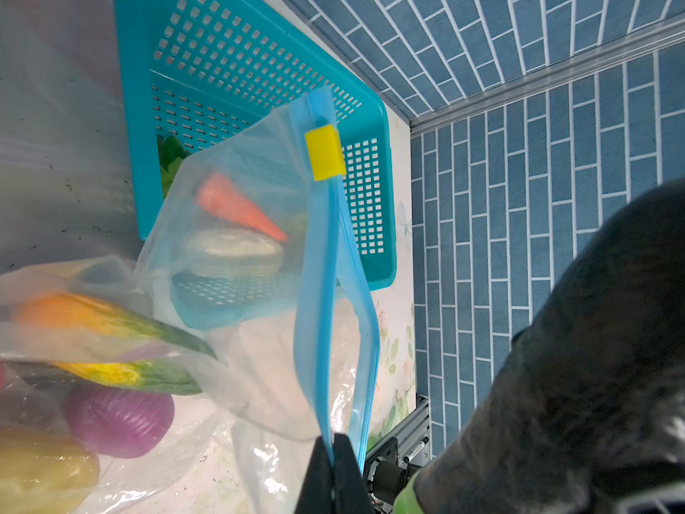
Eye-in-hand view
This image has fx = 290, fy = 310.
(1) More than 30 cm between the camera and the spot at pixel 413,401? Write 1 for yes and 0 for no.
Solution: 1
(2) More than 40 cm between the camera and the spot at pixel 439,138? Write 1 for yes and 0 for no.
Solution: 1
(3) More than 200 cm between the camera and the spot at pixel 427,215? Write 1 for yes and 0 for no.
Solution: 0
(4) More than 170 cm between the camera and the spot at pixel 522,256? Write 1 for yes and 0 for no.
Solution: 0
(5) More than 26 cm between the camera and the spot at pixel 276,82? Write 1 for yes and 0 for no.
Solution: 1
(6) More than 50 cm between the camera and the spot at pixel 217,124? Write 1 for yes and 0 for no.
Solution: 0
